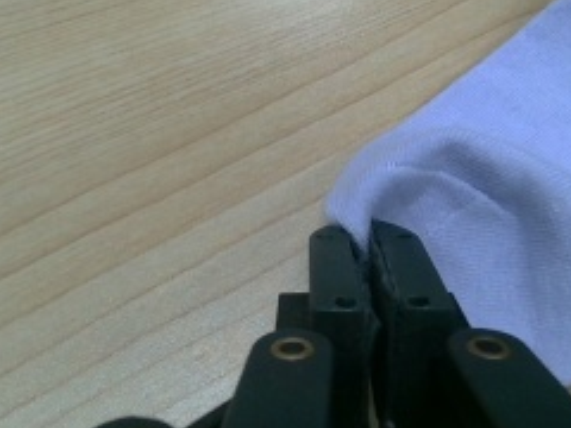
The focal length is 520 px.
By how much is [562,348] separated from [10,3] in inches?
6.64

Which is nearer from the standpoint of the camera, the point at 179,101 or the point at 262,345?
the point at 262,345

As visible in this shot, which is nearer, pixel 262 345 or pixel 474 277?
pixel 262 345

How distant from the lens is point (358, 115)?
0.136m

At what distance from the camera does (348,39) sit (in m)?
0.148

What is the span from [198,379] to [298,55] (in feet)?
0.296

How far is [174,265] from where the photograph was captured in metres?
0.117

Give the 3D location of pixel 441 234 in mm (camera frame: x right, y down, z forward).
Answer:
(31, 4, 101)

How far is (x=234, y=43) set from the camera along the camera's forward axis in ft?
0.485

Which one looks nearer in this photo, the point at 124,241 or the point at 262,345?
the point at 262,345

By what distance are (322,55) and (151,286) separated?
0.078 m

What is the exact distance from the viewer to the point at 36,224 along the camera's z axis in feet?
0.402

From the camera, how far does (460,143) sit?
104 millimetres

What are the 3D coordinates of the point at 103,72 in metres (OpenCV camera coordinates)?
(-0.049, -0.038, 0.143)

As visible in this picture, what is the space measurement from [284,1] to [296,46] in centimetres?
1.8

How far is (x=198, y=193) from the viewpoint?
126 mm

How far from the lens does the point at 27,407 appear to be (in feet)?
0.340

